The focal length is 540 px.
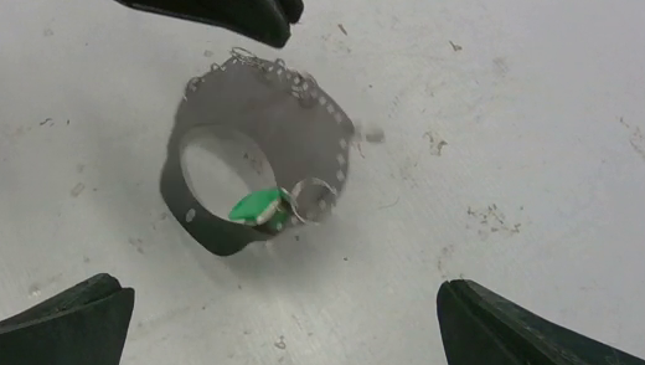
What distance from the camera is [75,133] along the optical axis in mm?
379

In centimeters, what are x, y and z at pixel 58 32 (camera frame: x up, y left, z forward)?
(11.7, 20.7, 41.8)

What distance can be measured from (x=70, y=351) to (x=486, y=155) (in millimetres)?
350

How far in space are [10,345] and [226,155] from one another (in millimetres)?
300

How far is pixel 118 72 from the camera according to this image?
1.333ft

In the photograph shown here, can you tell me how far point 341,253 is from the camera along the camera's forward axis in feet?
1.18

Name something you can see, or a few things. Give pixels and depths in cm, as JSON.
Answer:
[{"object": "worktop", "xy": [540, 109], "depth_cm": 43.0}]

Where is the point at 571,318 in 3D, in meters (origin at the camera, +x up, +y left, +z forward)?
(-0.089, -0.163, 0.356)

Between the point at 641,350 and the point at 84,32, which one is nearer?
the point at 641,350

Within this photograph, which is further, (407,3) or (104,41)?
(407,3)

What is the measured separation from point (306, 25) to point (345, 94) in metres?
0.07

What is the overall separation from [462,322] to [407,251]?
236mm

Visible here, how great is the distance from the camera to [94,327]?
0.394 feet

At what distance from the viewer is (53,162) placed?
0.37 m

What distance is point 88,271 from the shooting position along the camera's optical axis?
33.5 centimetres

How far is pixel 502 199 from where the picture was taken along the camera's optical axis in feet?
1.28

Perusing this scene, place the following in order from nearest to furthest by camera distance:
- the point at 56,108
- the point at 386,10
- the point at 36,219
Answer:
the point at 36,219, the point at 56,108, the point at 386,10

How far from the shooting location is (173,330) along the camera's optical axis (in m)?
0.32
